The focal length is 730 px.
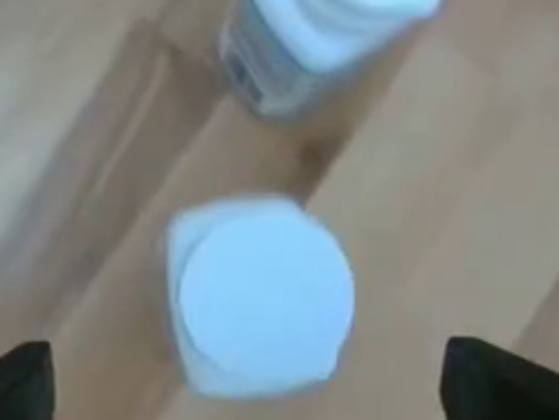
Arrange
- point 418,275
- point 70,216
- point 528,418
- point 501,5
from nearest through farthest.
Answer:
point 528,418
point 70,216
point 418,275
point 501,5

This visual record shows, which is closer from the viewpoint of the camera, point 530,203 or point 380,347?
point 380,347

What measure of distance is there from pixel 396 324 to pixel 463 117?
0.078m

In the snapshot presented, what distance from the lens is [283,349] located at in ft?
0.511

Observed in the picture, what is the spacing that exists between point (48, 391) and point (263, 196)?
0.161 meters

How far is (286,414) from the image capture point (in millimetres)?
241

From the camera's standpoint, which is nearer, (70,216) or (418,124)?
(70,216)

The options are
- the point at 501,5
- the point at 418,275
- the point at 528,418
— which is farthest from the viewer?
the point at 501,5

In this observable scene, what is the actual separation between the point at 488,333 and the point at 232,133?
0.369ft

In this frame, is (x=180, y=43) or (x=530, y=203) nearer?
(x=180, y=43)

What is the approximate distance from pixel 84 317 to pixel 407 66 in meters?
0.143

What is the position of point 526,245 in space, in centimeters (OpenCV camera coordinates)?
(8.6, 1.3, 27.0)

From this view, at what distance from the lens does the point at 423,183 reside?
0.264 metres

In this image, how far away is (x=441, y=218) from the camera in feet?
0.864

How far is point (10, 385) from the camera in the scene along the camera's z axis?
0.272 ft

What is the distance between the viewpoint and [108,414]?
0.227 metres

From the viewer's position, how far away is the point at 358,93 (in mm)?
262

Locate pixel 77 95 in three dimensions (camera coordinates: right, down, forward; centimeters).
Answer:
(-6.8, -3.8, 23.8)

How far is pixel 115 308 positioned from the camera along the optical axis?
0.762 ft

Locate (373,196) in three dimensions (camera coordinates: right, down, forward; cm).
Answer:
(3.1, -0.4, 25.9)

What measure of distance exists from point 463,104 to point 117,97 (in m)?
0.122

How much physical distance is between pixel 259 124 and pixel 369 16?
79 millimetres

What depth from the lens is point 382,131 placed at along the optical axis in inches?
10.33
